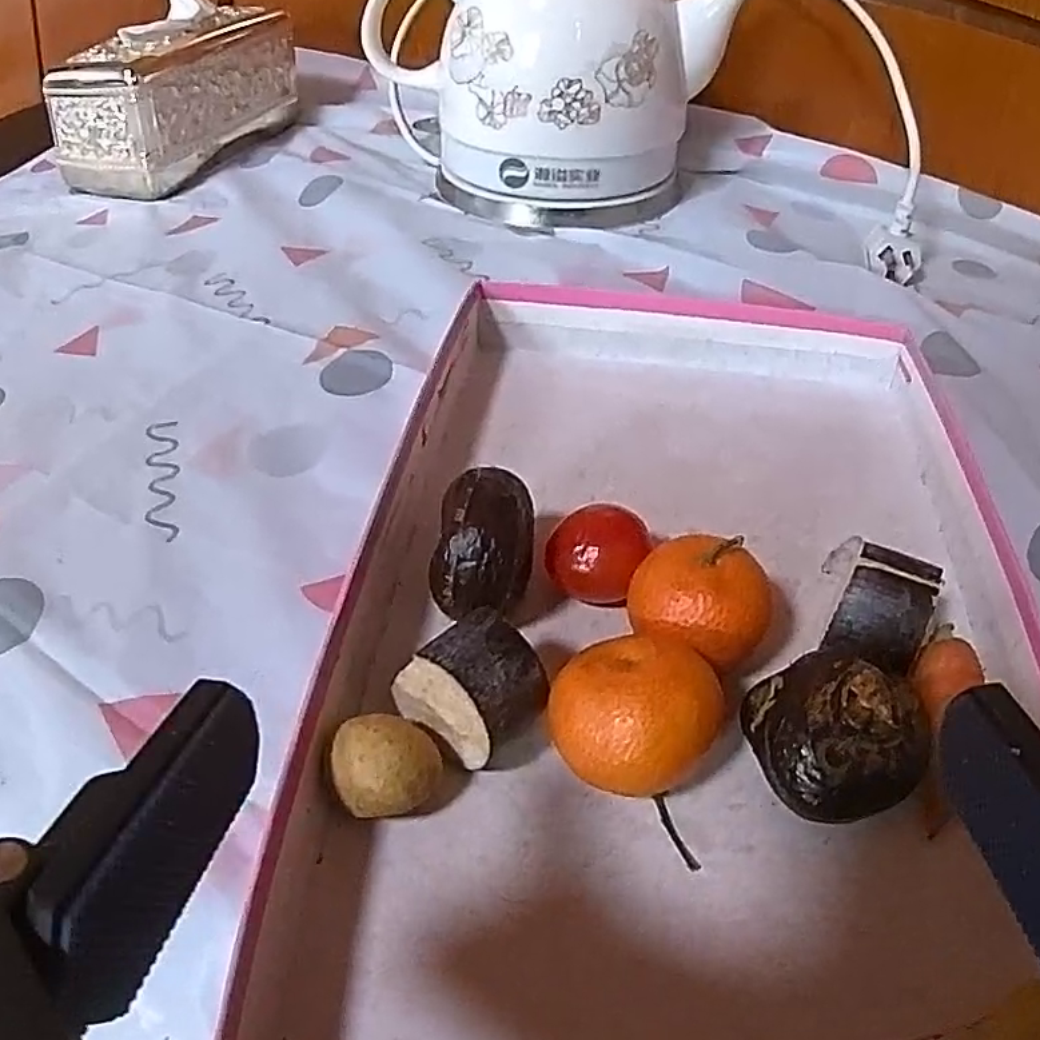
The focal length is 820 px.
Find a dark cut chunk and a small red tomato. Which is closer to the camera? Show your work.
Dark cut chunk: pixel (469, 686), depth: about 17.6 cm
Small red tomato: pixel (597, 550), depth: about 22.6 cm
Compare the depths: 17.6 < 22.6
Closer to the camera: dark cut chunk
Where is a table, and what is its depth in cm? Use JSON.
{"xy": [96, 367], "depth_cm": 31.8}
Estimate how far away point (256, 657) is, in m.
0.212
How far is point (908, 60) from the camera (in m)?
0.483
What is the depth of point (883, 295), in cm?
37.4
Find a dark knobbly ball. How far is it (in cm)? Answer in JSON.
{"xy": [837, 733], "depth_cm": 18.0}
